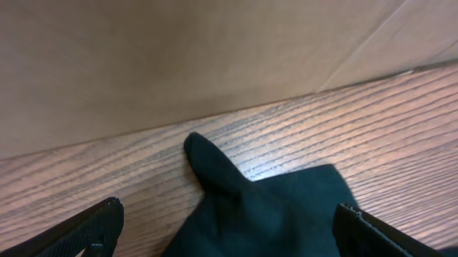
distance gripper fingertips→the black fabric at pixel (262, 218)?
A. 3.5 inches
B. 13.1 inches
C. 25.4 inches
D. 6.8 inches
A.
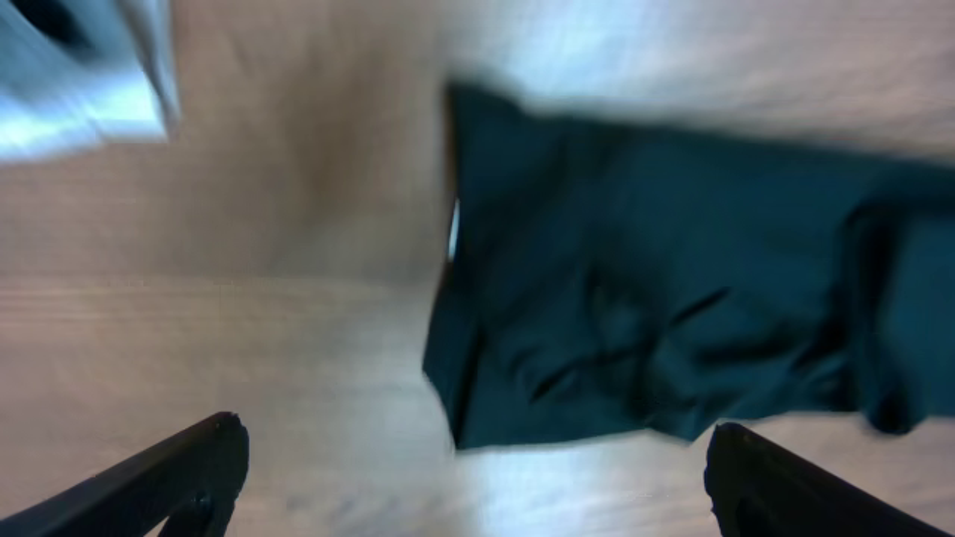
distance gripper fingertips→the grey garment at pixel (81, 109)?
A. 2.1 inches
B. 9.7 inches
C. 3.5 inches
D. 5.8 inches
B.
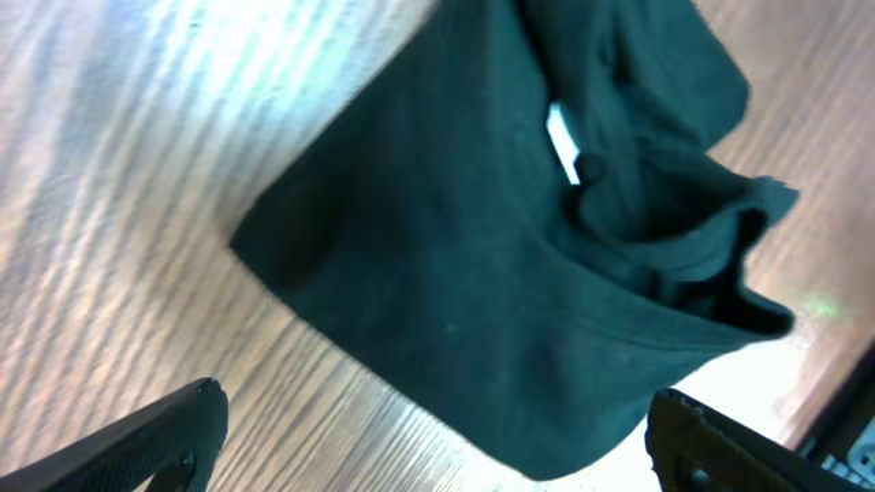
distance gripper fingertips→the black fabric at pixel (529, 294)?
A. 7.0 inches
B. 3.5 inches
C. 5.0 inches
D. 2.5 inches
D.
